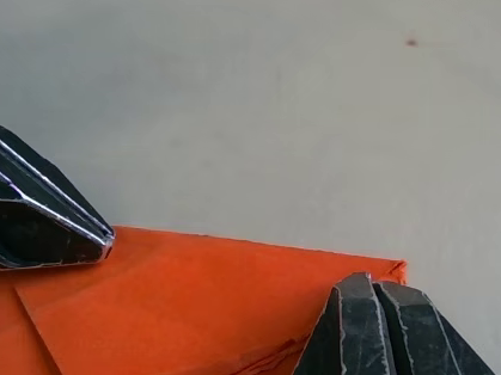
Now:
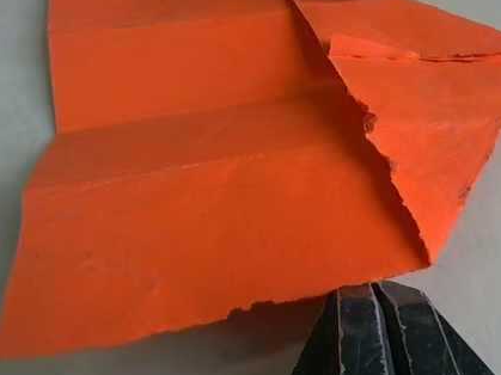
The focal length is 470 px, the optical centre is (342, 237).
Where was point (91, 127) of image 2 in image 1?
out of view
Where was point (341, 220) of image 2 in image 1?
out of view
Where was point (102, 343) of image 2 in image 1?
out of view
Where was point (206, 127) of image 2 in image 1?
out of view
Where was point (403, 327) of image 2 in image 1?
on the gripper
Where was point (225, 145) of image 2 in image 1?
out of view
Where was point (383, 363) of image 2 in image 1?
on the gripper
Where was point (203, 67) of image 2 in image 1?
out of view
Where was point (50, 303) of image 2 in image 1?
out of view
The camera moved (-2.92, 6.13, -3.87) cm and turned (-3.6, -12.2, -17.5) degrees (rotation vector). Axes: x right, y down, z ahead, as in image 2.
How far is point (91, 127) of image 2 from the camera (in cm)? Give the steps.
Same point in image 1: out of view, so can't triangulate
Depth ≈ 13.2 cm
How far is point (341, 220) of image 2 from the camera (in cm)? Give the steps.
Same point in image 1: out of view, so can't triangulate
Depth ≈ 10.3 cm
